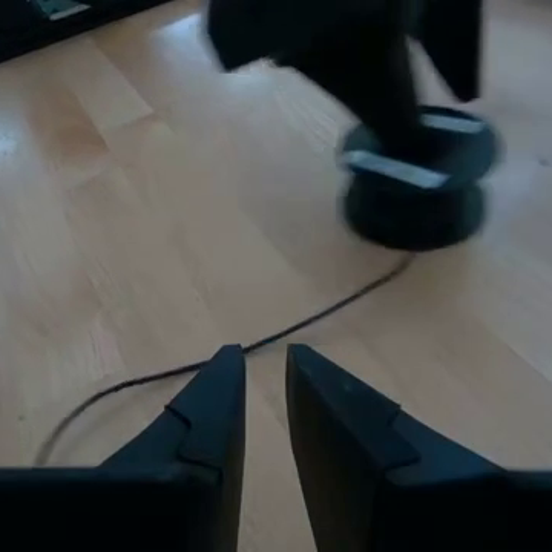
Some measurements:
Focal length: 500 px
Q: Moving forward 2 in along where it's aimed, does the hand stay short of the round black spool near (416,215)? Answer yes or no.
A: yes
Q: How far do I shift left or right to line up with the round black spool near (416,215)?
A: Probably 75 mm right.
